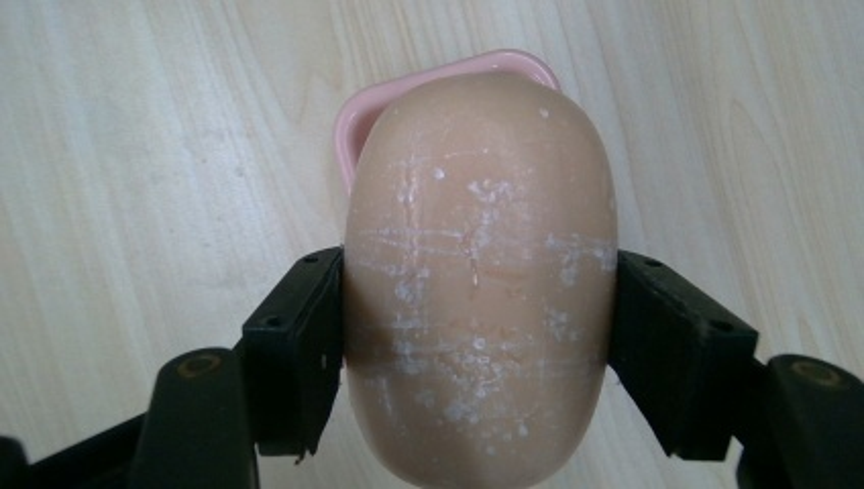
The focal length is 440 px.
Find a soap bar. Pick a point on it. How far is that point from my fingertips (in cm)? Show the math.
Where the fingertips would meet: at (466, 270), depth ~ 11.2 cm
Soap bar: at (481, 245), depth ~ 7.4 cm
Ahead = object depth - fingertip depth = 7.4 - 11.2 = -3.8 cm
Right of the fingertips ~ 0.0 cm
Down from the fingertips ~ -0.6 cm
Distance = sqrt(ahead**2 + right**2 + down**2) = sqrt((-3.8)**2 + 0.0**2 + (-0.6)**2) = 3.8 cm
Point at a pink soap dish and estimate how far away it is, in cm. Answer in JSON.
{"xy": [361, 111], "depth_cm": 15.7}
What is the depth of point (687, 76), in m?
0.190
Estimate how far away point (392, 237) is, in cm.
7.6
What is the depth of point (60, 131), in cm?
19.0
